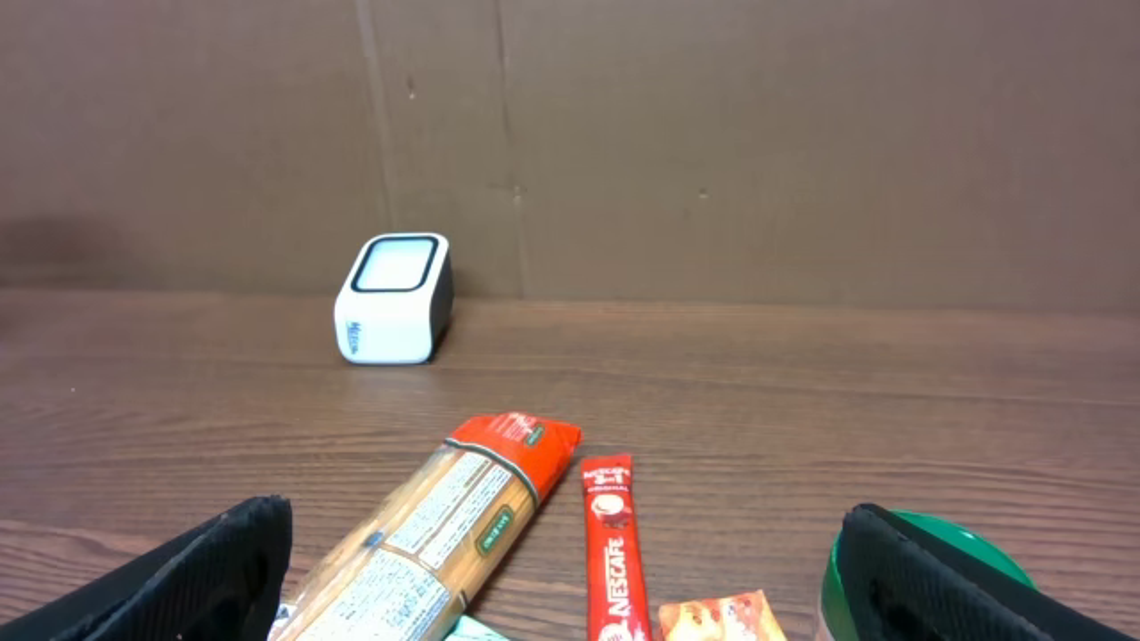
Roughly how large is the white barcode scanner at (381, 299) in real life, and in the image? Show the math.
True size ≈ 10.7 cm
Edges: (337, 299), (453, 299)
Size in the image = 453 - 337 = 116 px
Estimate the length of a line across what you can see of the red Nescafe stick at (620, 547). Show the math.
True size ≈ 2.8 cm
Edges: (587, 549), (639, 547)
Size in the image = √((639 - 587)² + (549 - 547)²) = 52 px
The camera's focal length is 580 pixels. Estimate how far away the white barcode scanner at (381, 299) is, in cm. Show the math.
Depth = focal length · true size / size in the image = 580 · 10.7 / 116 = 53.5 cm
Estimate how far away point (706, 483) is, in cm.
36.6
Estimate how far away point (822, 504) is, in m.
0.344
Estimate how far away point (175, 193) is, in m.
0.702
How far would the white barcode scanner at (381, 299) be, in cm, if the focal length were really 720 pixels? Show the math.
Depth = focal length · true size / size in the image = 720 · 10.7 / 116 = 66.4 cm
